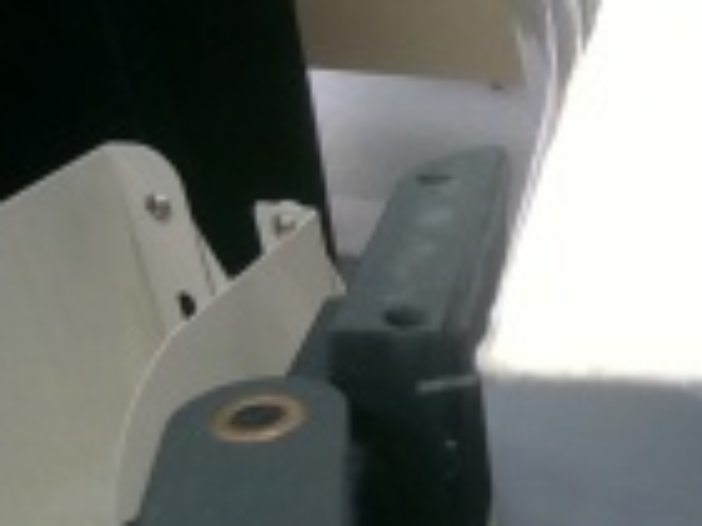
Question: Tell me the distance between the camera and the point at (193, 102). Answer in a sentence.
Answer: The point at (193, 102) has a depth from the camera of 1.48 metres.

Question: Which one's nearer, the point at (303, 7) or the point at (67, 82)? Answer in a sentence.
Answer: Of the point at (303, 7) and the point at (67, 82), the lower depth value goes to the point at (67, 82).

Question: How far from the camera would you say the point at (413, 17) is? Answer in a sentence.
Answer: The camera depth at the point at (413, 17) is 1.72 metres.

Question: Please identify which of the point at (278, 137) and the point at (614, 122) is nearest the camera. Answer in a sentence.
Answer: Weighing the point at (278, 137) against the point at (614, 122) for camera distance, the nearer is the point at (614, 122).

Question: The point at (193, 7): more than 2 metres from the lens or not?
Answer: no

